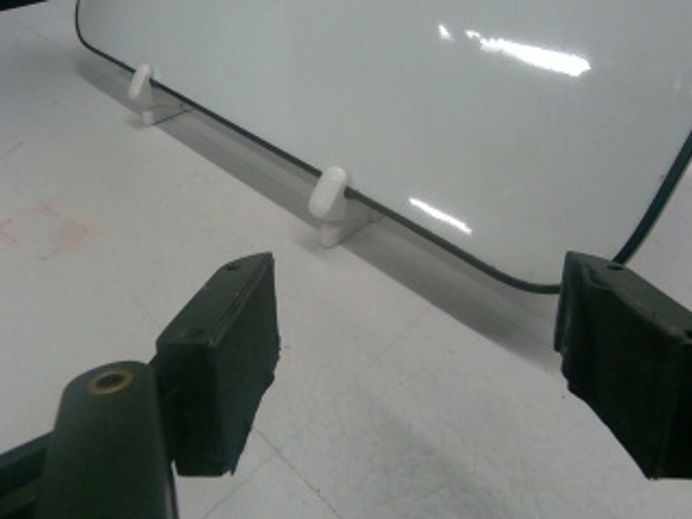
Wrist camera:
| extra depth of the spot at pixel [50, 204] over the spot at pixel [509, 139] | 9.4 centimeters. |
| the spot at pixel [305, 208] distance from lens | 23.6 centimeters. |
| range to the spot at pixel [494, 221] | 16.2 centimeters. |
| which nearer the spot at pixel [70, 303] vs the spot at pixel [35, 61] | The spot at pixel [70, 303]. |
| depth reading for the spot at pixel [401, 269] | 20.2 centimeters. |
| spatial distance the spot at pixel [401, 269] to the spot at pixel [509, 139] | 7.1 centimeters. |
